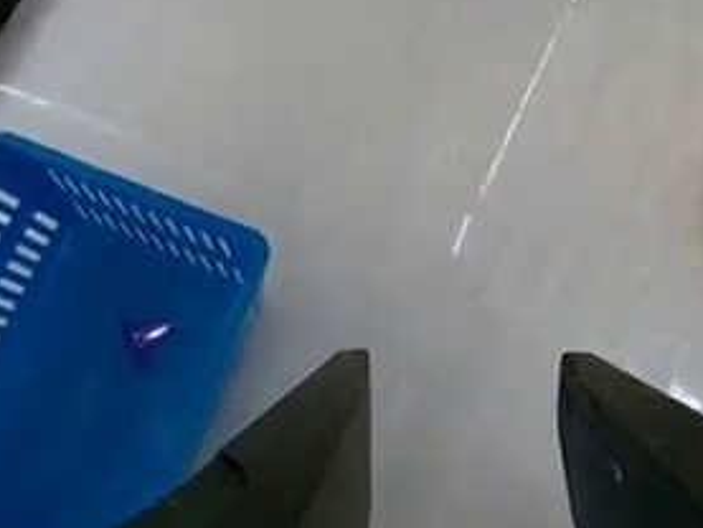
Q1. Camera-to-surface at (638, 166) range? Give it in centimetres.
A1. 31.7

Q2. From the camera, how far is the surface at (605, 514)? Give it in centimetres.
A2. 8.8

Q3. Can you tell how far the surface at (252, 316) is from the camera? Give it in centimetres.
A3. 29.1

Q4. How far is the surface at (460, 184) to the surface at (171, 425)? Give it in centimetres.
A4. 14.5

Q5. Need depth of the surface at (310, 267) from the camera. Give it in centimetres.
A5. 32.5

